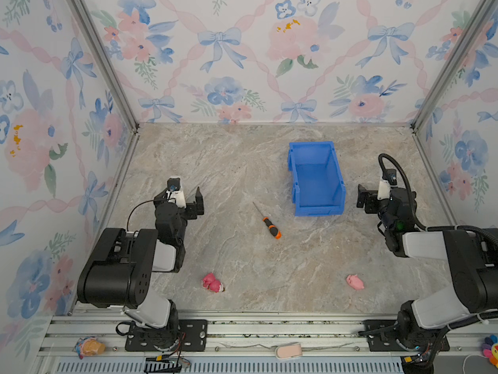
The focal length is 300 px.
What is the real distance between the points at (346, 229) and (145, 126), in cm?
87.7
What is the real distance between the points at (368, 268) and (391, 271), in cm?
6.5
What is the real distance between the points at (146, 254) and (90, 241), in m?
0.607
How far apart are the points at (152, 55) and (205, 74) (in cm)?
18.6
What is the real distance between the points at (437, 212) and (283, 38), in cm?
76.7
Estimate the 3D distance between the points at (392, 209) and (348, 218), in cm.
23.0
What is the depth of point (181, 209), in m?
0.826
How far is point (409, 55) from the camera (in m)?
1.018
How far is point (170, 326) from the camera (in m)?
0.666
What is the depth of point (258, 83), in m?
1.111
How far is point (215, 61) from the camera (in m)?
1.039
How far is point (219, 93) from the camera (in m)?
1.147
